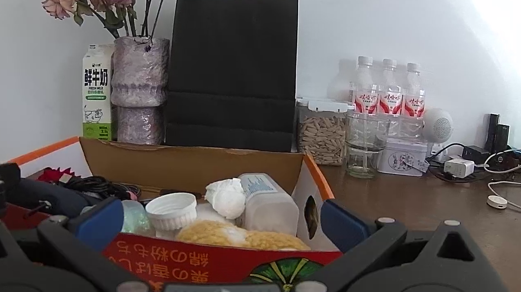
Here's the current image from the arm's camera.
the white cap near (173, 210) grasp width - 38 mm
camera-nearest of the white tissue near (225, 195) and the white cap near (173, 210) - the white cap
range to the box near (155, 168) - 407 mm
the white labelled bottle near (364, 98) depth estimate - 585 mm
